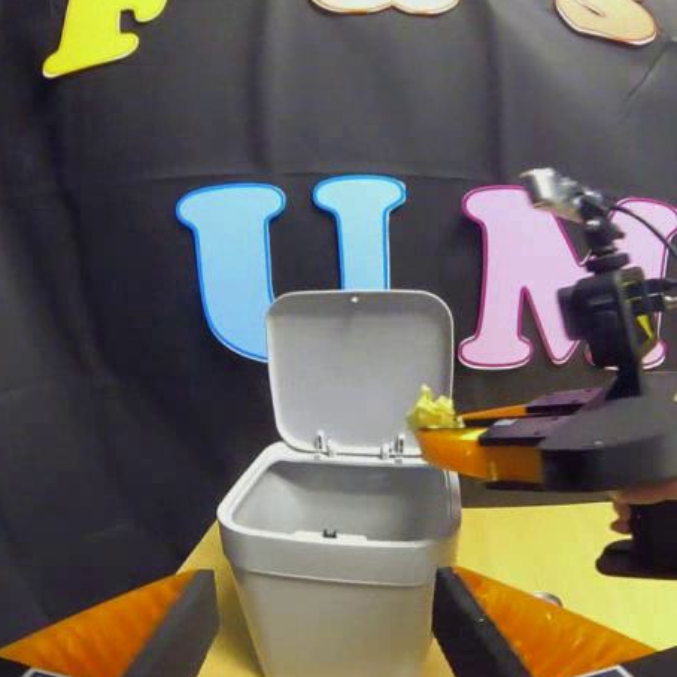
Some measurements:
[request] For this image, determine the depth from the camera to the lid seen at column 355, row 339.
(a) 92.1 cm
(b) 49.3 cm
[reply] b
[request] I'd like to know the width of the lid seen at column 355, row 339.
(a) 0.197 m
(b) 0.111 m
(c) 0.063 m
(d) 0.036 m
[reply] a
